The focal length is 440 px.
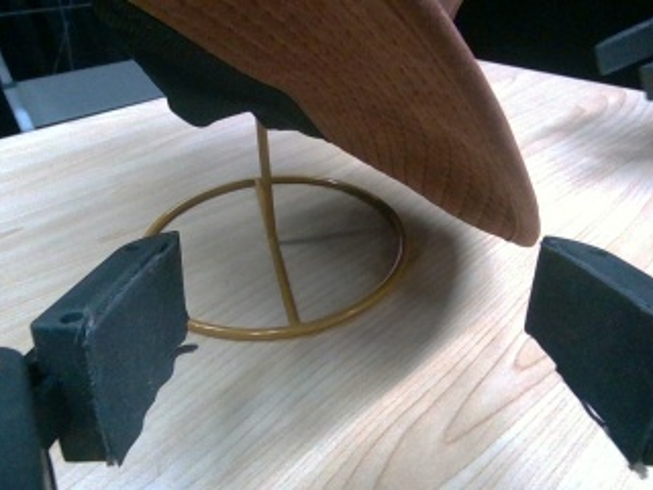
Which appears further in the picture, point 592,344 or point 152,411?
point 152,411

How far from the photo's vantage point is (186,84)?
0.139 metres

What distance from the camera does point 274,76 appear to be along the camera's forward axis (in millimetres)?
138

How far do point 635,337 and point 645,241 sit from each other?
229 millimetres

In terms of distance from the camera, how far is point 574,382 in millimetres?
88

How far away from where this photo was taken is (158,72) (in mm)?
135

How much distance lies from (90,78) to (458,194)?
172.8 centimetres

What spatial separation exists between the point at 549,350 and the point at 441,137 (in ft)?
0.225

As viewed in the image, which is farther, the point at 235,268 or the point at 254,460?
the point at 235,268

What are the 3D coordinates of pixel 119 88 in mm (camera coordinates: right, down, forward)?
(-766, -577, 1611)

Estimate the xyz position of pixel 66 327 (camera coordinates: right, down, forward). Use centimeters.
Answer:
(-3.8, 1.2, 6.3)

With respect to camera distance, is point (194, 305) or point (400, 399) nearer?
point (400, 399)

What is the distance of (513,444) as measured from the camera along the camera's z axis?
16.1cm

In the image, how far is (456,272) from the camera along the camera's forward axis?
0.241 m

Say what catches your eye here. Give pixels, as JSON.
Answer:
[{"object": "wire stand", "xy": [280, 256]}]

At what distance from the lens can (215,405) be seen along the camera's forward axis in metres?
0.176

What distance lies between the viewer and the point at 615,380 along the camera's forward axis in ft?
0.254

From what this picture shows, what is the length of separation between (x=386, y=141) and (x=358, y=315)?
0.091 m
